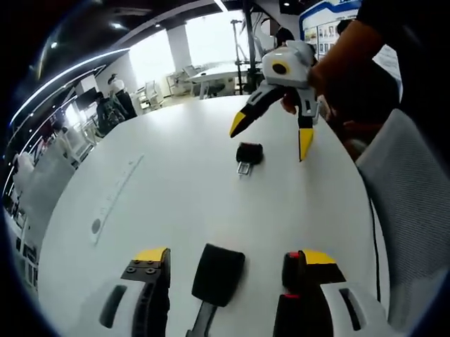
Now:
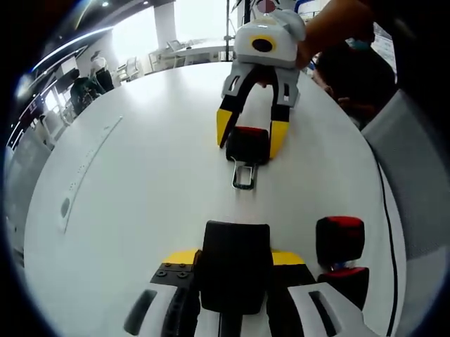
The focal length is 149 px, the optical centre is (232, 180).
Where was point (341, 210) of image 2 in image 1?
[315, 241]
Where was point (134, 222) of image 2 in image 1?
[158, 241]
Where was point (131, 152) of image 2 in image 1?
[155, 187]
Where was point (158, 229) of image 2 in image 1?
[175, 247]
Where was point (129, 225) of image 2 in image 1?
[154, 243]
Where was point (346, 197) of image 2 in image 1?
[323, 229]
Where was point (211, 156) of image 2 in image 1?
[215, 196]
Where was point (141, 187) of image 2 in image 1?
[163, 217]
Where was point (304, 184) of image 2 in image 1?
[284, 219]
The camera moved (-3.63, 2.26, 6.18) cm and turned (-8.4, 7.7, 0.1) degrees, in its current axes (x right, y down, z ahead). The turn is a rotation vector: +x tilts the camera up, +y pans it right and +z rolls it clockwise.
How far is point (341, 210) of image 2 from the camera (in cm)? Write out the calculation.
Match in image 1: (315, 241)
Lens distortion: too large to triangulate
Depth by eye ≈ 14.2 cm
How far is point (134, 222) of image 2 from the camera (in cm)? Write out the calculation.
Match in image 1: (158, 241)
Lens distortion: too large to triangulate
Depth by eye ≈ 14.0 cm
